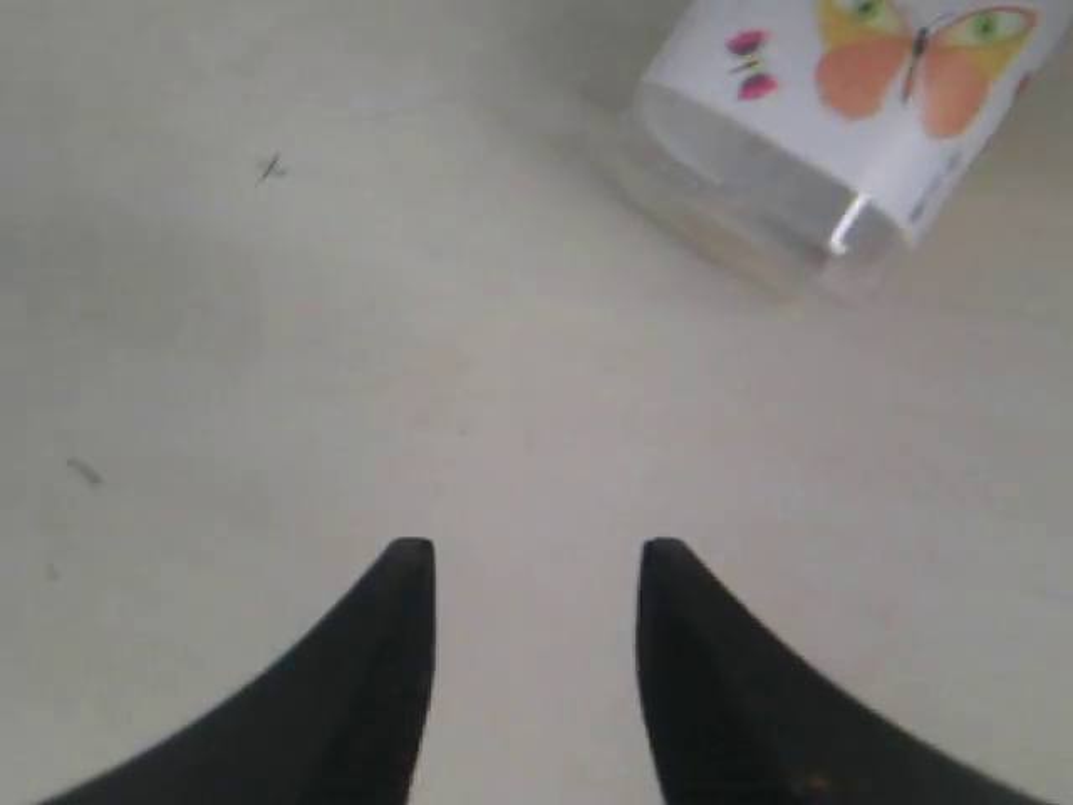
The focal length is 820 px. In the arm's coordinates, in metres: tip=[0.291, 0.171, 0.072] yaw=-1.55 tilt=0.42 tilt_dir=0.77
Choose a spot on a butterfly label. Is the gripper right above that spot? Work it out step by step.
Butterfly label: at (822, 118)
Spot straight below the gripper: (640, 485)
Error right in the image ≈ 0.038 m
Error up in the image ≈ 0.077 m
Image right, in the arm's axes = (cos(yaw), sin(yaw)) = (cos(-1.55), sin(-1.55)) = (0.021, -1.000)
Image up, in the arm's axes = (-sin(yaw), cos(yaw)) = (1.000, 0.021)
Move = error right × image right + error up × image up = 0.038 × (0.021, -1.000) + 0.077 × (1.000, 0.021) = (0.078, -0.036) m
Target = tip + move = (0.291, 0.171) + (0.078, -0.036) = (0.369, 0.135) m
Length of the move = √(0.078² + (-0.036)²) = 0.086 m
Lined up (within 0.02 m)? 0.086 ≥ 0.02, so no
